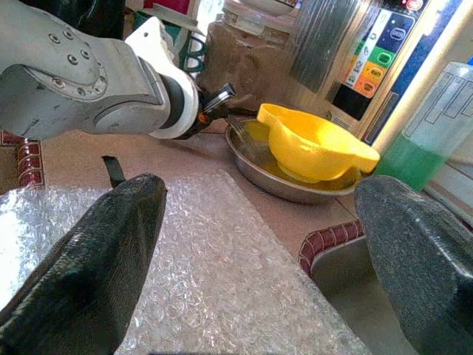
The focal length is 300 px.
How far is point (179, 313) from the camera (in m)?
0.162
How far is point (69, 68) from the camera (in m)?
0.154
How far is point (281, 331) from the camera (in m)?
0.170
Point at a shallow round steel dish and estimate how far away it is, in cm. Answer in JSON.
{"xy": [263, 173], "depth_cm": 28.2}
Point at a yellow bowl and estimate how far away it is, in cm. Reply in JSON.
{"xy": [312, 149], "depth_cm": 30.0}
